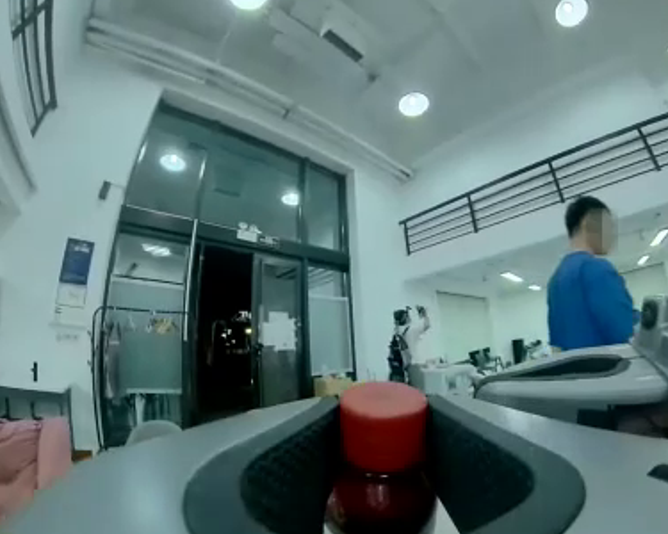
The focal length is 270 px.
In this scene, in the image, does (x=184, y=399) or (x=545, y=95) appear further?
(x=545, y=95)

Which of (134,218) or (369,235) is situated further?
(369,235)

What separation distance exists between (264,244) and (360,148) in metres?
2.90

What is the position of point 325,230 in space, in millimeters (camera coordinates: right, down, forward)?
(-179, -705, 5179)

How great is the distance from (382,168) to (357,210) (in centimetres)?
152.5

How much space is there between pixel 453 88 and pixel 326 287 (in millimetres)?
4767

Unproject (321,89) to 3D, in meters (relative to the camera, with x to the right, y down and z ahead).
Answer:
(-0.343, -3.535, 4.858)

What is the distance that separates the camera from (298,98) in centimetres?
476.8

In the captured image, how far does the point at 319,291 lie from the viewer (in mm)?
4720

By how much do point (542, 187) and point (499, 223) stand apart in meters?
0.98

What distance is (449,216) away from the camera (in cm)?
507.0

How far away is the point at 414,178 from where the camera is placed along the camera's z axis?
239.14 inches

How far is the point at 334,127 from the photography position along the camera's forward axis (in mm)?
4720

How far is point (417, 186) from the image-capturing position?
233.35 inches

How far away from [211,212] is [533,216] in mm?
5104

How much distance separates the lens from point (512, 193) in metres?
4.09

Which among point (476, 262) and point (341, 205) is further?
point (341, 205)

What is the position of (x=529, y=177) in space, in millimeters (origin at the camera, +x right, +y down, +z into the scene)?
(3384, -1622, 3820)

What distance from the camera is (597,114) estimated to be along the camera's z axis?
2.87m

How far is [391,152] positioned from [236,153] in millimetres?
3724

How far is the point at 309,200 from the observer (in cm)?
509.1
